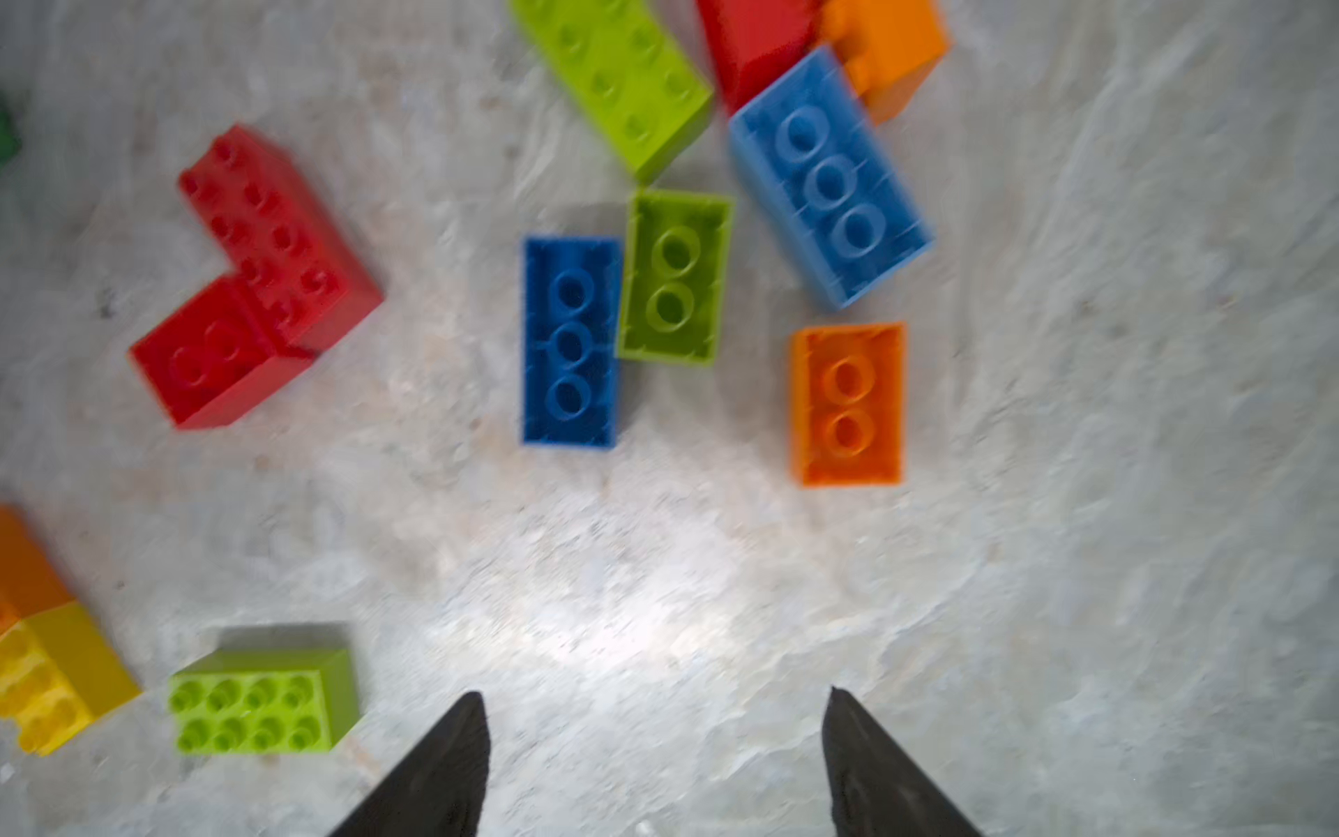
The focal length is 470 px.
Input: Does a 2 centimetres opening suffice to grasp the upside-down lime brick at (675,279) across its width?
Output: Nope.
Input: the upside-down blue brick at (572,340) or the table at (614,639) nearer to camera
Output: The upside-down blue brick.
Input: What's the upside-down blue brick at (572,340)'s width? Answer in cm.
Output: Approximately 3.1 centimetres.
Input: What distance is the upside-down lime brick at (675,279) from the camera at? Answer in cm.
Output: Looks like 15.4 centimetres.
